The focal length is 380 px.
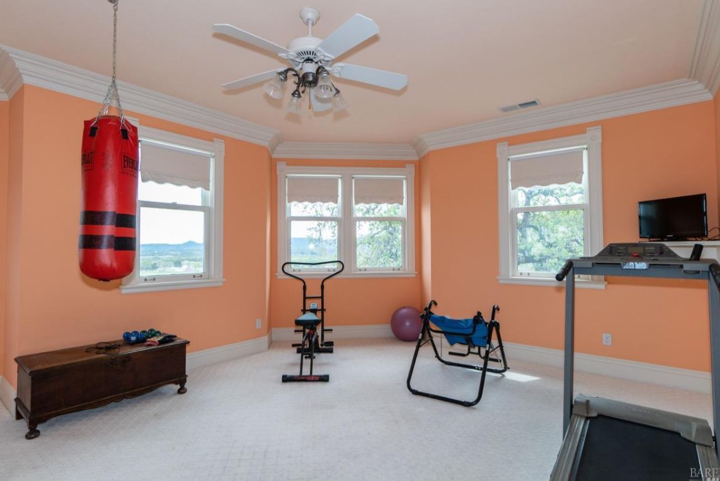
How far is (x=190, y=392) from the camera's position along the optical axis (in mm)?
3347

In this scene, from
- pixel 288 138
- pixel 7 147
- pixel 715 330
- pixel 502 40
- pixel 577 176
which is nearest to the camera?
pixel 715 330

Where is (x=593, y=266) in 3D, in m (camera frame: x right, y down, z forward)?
(1.39, 0.15, 2.25)

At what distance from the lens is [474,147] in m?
4.62

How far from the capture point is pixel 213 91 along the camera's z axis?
141 inches

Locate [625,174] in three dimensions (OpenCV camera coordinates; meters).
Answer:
(2.59, -0.64, 3.69)

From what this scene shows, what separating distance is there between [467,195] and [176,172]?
131 inches

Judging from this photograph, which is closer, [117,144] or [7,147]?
[117,144]

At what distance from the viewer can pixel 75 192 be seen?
3165 millimetres

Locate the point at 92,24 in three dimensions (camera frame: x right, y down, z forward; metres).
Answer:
(-1.80, -1.46, 2.53)

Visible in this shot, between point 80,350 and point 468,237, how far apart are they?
404 cm

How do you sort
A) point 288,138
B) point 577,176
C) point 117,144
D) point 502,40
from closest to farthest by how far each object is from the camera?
point 117,144
point 502,40
point 577,176
point 288,138

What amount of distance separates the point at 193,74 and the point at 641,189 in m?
4.24

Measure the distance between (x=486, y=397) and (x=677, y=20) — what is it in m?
3.07

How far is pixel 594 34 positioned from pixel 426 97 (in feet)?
4.83

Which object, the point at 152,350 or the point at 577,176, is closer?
the point at 152,350

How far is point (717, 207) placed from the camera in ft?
10.6

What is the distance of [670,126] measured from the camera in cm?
347

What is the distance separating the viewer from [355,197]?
5.36 m

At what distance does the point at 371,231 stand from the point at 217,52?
123 inches

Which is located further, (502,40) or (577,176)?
(577,176)

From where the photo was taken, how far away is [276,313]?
5219 millimetres

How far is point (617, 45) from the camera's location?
9.22 ft
